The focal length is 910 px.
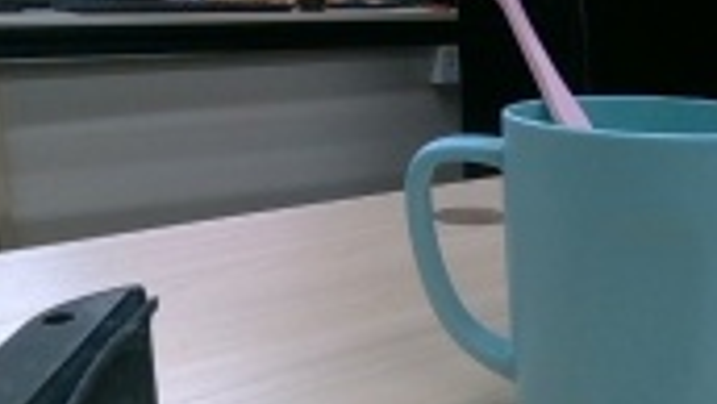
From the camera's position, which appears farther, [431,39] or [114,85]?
[114,85]

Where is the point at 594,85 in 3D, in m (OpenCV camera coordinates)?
(0.365, -0.179, 1.399)

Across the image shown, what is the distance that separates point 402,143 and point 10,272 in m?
1.47

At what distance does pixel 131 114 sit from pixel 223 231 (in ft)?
3.54

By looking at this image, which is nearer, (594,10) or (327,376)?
(327,376)

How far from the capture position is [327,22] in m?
1.30

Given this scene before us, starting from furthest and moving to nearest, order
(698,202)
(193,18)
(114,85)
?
1. (114,85)
2. (193,18)
3. (698,202)

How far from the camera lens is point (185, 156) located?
5.331 feet

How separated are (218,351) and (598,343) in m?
0.16

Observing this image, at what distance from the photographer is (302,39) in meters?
1.29

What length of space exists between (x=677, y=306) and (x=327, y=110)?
1.56 meters

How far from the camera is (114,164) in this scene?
1.56m

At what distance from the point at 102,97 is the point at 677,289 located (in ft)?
4.58

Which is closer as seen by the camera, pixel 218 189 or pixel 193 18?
pixel 193 18

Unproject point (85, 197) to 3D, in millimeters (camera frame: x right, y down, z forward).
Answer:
(-451, -4, 1539)

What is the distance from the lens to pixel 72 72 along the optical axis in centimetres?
148.8

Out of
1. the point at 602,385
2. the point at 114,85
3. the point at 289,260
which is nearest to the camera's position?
the point at 602,385

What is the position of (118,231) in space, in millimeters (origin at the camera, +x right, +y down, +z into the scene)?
(-409, 53, 1582)

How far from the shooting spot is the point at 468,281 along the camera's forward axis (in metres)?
0.44

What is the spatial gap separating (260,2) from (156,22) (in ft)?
1.16

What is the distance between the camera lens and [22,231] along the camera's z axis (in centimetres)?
148.9

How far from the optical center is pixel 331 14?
1328mm

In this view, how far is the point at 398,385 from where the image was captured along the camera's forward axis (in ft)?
1.04
